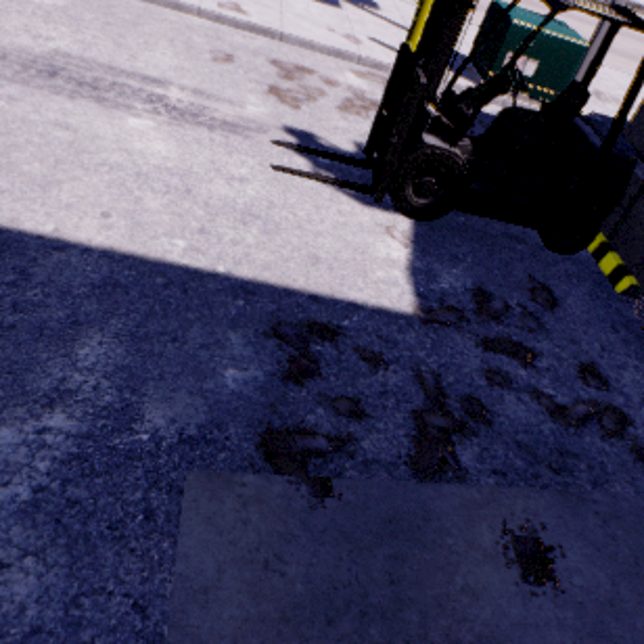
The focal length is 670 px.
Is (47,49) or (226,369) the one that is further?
(47,49)

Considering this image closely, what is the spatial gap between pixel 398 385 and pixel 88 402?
2103 millimetres

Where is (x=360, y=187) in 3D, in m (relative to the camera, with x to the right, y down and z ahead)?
(0.39, -1.34, 6.97)

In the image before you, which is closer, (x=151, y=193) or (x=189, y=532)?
(x=189, y=532)

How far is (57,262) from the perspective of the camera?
4.69 metres

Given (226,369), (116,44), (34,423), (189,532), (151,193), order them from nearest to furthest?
(189,532), (34,423), (226,369), (151,193), (116,44)

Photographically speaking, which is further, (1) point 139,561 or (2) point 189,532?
(2) point 189,532

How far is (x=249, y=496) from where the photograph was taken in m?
3.51

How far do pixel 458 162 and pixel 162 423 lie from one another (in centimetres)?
416

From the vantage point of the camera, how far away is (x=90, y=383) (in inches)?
153

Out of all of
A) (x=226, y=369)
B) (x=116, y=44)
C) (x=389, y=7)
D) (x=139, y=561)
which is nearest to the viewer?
(x=139, y=561)

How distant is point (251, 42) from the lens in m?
10.0

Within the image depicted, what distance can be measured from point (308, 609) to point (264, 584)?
0.79 feet

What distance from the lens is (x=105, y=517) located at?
10.6ft

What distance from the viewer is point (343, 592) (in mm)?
3139

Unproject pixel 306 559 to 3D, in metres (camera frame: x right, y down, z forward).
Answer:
(-0.08, 1.20, 3.26)

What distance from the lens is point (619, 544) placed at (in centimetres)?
362

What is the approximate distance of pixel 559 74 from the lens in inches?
444

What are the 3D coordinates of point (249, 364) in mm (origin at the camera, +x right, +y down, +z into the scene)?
(-485, 307, 4437)

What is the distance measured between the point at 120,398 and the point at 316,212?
3.18m

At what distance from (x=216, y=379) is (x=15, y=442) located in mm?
1259

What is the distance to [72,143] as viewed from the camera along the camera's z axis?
610cm

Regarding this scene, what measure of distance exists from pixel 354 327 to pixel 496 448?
1391mm
